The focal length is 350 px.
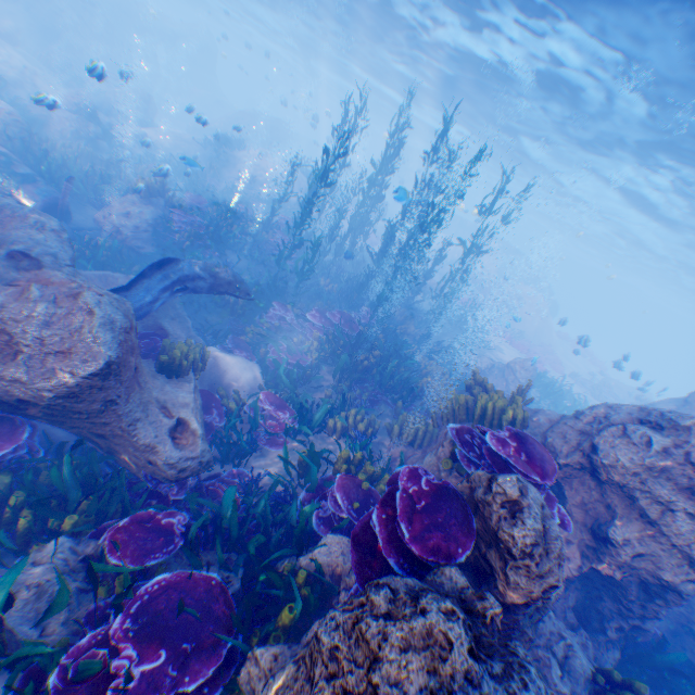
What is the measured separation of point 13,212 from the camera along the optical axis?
6.22 meters

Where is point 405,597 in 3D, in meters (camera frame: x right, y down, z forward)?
(0.40, 1.74, 2.42)

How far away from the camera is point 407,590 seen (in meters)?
2.55

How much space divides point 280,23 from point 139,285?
124 ft

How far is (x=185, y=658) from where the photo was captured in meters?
3.05

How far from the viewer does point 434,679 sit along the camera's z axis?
2.00 meters

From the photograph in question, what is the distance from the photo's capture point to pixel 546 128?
21594mm

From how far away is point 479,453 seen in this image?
4832 millimetres

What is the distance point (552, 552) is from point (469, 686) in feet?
6.02

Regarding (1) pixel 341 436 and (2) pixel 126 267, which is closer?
(1) pixel 341 436

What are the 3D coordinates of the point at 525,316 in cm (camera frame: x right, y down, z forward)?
(1560, -272, 3053)

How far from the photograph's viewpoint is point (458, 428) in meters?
4.99

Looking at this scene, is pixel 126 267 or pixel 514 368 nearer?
pixel 126 267

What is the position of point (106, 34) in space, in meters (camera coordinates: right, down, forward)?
(-19.42, -25.30, 28.06)

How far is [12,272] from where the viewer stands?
17.1 ft

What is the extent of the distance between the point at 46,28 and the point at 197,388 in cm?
3334

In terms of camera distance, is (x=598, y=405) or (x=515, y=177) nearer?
(x=598, y=405)

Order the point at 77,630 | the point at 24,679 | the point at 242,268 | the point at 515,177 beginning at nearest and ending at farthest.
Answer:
the point at 24,679 → the point at 77,630 → the point at 242,268 → the point at 515,177

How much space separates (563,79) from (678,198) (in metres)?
11.6

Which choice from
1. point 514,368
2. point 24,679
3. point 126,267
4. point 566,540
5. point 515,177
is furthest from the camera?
point 515,177

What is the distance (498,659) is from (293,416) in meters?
5.62

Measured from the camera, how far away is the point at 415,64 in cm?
2347

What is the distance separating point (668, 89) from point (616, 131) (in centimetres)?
533
